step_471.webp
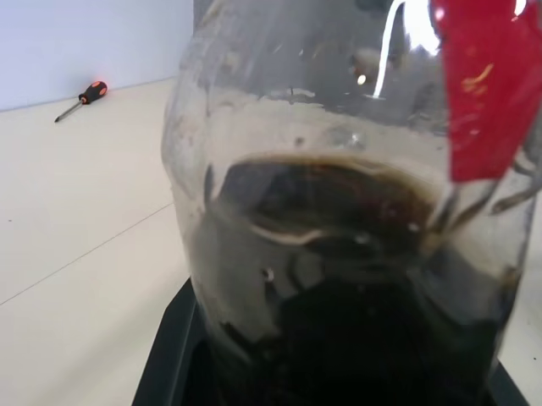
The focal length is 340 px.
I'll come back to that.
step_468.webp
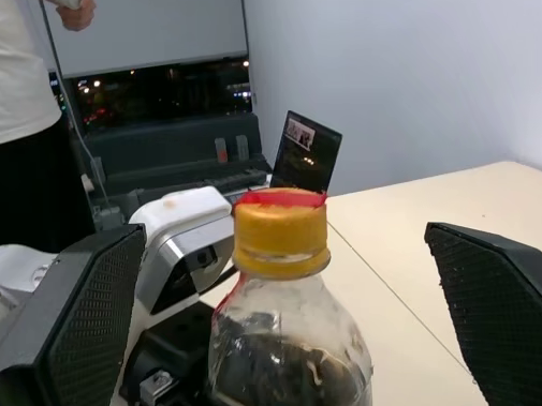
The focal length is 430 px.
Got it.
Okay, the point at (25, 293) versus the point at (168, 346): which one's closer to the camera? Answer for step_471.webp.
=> The point at (168, 346).
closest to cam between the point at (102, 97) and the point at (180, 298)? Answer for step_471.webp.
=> The point at (180, 298).
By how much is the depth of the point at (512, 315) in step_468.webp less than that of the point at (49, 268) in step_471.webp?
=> 19.8 centimetres.
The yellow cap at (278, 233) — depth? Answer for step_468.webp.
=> ~10.5 centimetres.
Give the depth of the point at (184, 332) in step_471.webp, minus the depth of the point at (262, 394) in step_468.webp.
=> -5.0 centimetres.
